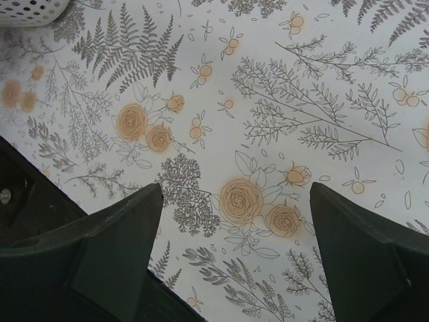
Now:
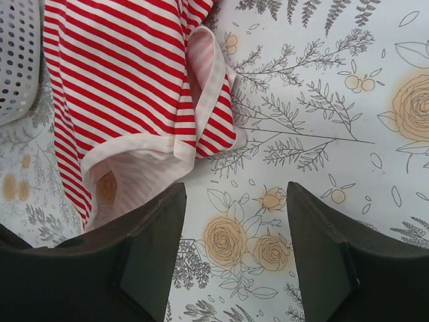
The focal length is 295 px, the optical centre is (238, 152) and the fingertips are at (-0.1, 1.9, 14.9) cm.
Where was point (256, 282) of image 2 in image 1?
[261, 243]
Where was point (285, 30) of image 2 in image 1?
[352, 29]
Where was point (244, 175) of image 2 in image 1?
[276, 148]
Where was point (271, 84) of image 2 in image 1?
[324, 74]
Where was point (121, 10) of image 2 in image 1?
out of view
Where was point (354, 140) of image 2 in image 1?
[386, 144]
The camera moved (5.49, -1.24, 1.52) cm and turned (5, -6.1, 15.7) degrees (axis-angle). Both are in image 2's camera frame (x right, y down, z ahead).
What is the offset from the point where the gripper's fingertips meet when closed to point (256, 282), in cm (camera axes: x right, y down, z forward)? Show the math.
Match in image 1: (261, 243)
Lens distortion: small
Without the rotation = (261, 243) rotated by (-5, 6.1, -15.7) degrees = (323, 259)
Shift in x = 323 − 256 = 67 px
Pixels from centre = 323 − 238 = 85 px
Depth = (focal length × move right − pixels from centre × move ahead) / shift = (295 × 5.49 − 85 × 1.52) / 67 = (1619.55 − 129.2) / 67 = 1490.35 / 67 = 22.2 cm
Right of the camera = (x − centre x) × depth / focal length = (256 − 238) × 22.2 / 295 = 1.4 cm
Down from the camera = (y − centre y) × depth / focal length = (282 − 152) × 22.2 / 295 = 9.8 cm
Offset = (right, down, depth) − fingertips = (1.4, 9.8, 22.2) − (-0.1, 1.9, 14.9) = (1.5, 7.9, 7.3) cm
Would closing now pinch that exact spot? no
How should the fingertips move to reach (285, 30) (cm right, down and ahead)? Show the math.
Match in image 1: (352, 29)
Lens distortion: small
Without the rotation = (352, 29) rotated by (-5, 6.1, -15.7) degrees = (349, 23)
Shift in x = 349 − 285 = 64 px
Pixels from centre = 349 − 238 = 111 px
Depth = (focal length × move right − pixels from centre × move ahead) / shift = (295 × 5.49 − 111 × 1.52) / 64 = (1619.55 − 168.72) / 64 = 1450.83 / 64 = 22.7 cm
Right of the camera = (x − centre x) × depth / focal length = (285 − 238) × 22.7 / 295 = 3.6 cm
Down from the camera = (y − centre y) × depth / focal length = (30 − 152) × 22.7 / 295 = -9.4 cm
Offset = (right, down, depth) − fingertips = (3.6, -9.4, 22.7) − (-0.1, 1.9, 14.9) = (3.7, -11.3, 7.8) cm
Would closing now pinch that exact spot? no
